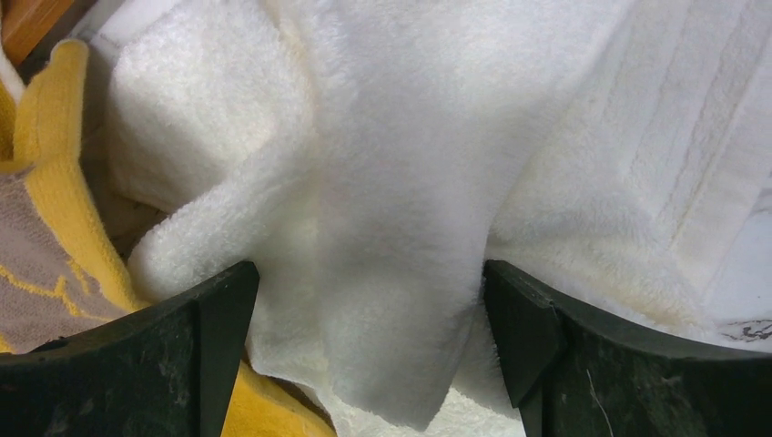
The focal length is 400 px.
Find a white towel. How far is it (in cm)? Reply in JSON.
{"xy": [350, 134], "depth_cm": 12.0}
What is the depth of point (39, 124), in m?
0.124
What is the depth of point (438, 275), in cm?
12.5
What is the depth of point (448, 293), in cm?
12.6
